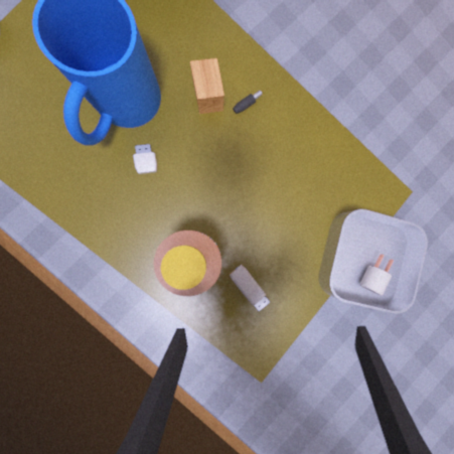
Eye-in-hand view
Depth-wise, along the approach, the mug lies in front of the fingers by 0.21 m.
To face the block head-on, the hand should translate 0.06 m left and 0.11 m up.
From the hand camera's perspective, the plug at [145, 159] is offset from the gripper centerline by 0.05 m up.
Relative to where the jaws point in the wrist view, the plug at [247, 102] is 0.10 m up.
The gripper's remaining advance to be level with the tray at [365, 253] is 0.20 m.
